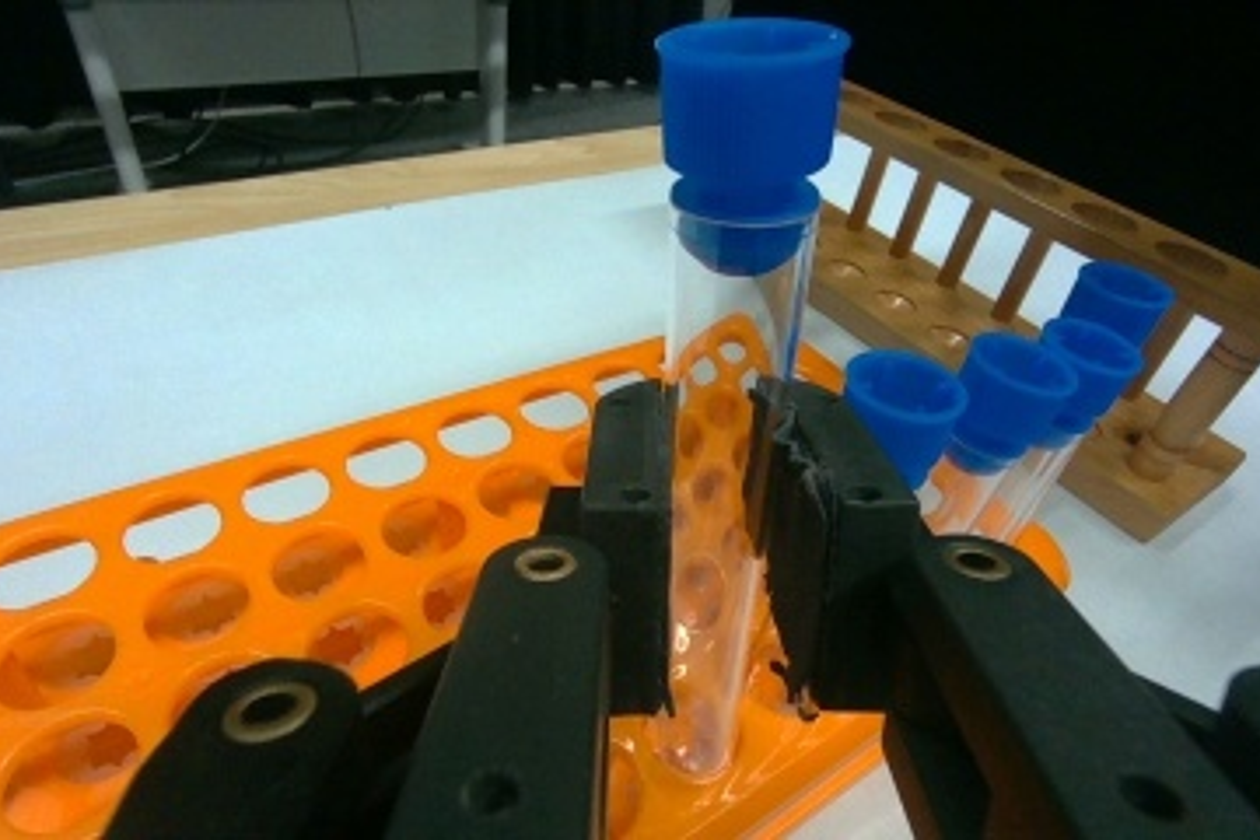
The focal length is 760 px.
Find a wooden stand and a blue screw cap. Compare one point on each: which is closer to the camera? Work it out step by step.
Wooden stand: pixel (1153, 463), depth ~ 26.2 cm
Blue screw cap: pixel (904, 393), depth ~ 9.0 cm
Depths: 9.0 < 26.2
Answer: blue screw cap
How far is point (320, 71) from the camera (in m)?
1.537
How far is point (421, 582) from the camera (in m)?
0.153
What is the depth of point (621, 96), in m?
2.404
